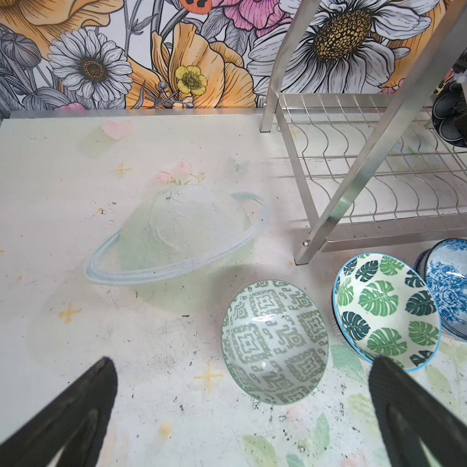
Query: how wide the leaf-print bowl at (383, 302) is?
Result: 112 mm
Query: Which is nearer to the camera, would you say: the grey-green patterned bowl at (273, 331) or the dish rack leg at (466, 15)?
Result: the dish rack leg
Query: How far does the leaf-print bowl at (383, 302) lie from the point of view of this shot?
Result: 344 mm
